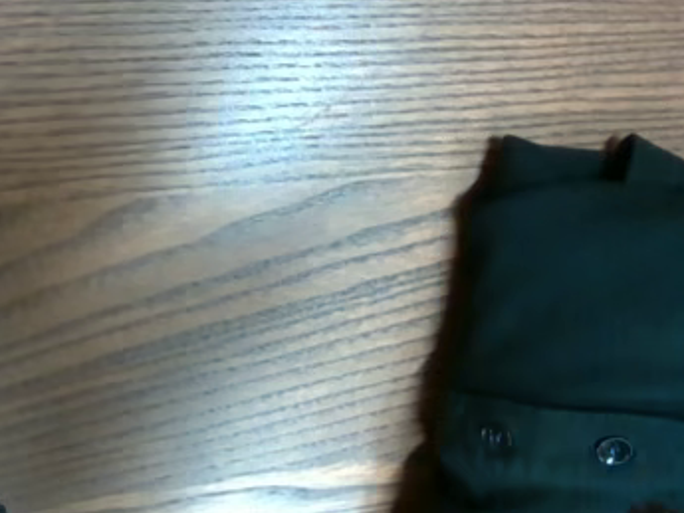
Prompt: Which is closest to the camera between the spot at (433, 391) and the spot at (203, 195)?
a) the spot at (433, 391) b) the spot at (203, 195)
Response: b

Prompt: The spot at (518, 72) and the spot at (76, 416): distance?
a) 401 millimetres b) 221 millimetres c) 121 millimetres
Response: b

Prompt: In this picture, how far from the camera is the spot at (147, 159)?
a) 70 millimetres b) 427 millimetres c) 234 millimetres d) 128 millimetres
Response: c

